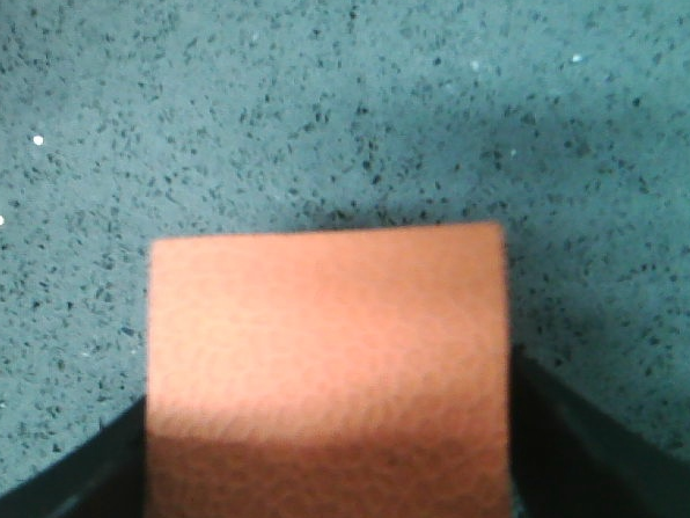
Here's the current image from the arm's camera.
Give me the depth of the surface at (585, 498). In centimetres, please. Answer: About 9.4 centimetres.
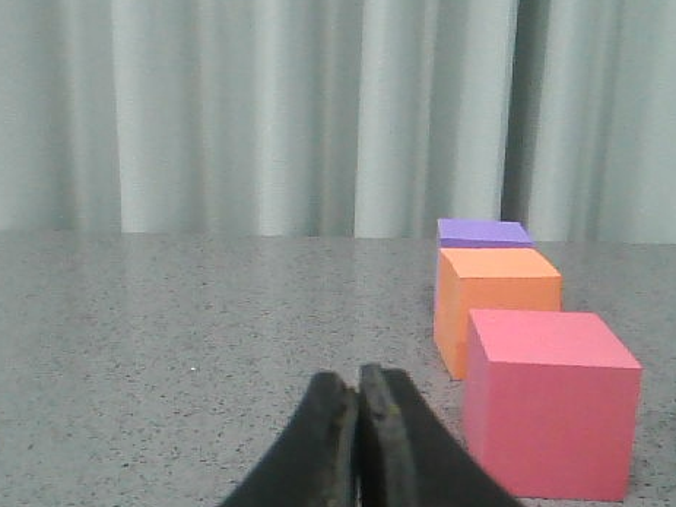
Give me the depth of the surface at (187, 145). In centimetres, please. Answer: About 72.2 centimetres.
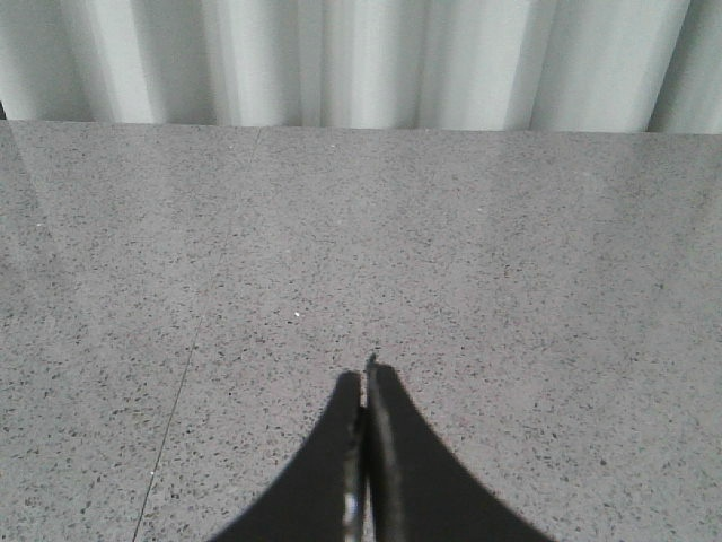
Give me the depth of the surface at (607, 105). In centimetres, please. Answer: About 63.1 centimetres.
